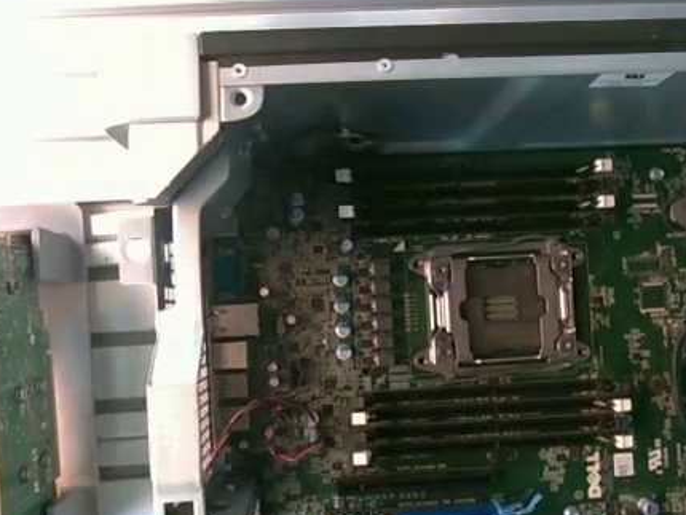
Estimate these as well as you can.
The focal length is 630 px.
Between the spot at pixel x=270, y=308 and the spot at pixel x=303, y=421, how far is it? [inches] Leave out the unit. -> 2.7
What's the camera depth reading for the spot at pixel x=295, y=270? [inches] Leave out the unit. -> 14.3
Depth estimate for the spot at pixel x=270, y=257, please. [inches] Leave out the unit. -> 14.3
Give the depth of the spot at pixel x=310, y=380 relative to the camera. [inches] Leave out the unit. -> 14.1
